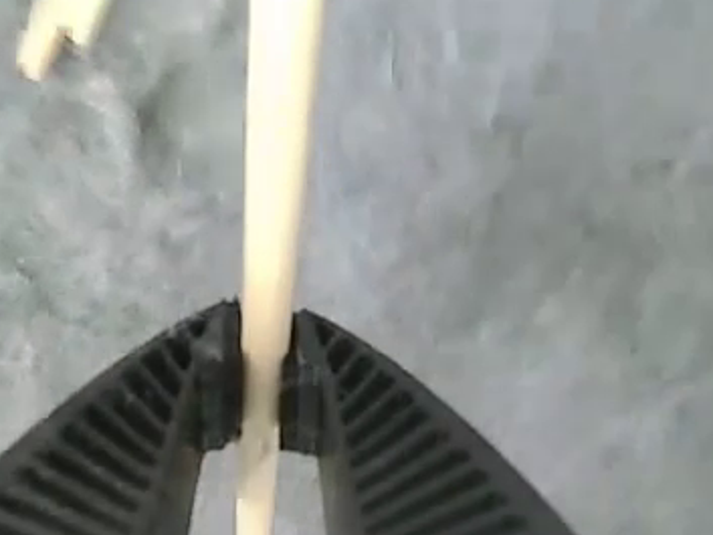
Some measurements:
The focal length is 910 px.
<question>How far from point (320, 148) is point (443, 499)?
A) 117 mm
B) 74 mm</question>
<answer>A</answer>
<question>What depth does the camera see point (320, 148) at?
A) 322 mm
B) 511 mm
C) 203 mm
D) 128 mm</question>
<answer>C</answer>
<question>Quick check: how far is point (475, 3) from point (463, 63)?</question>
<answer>14 mm</answer>
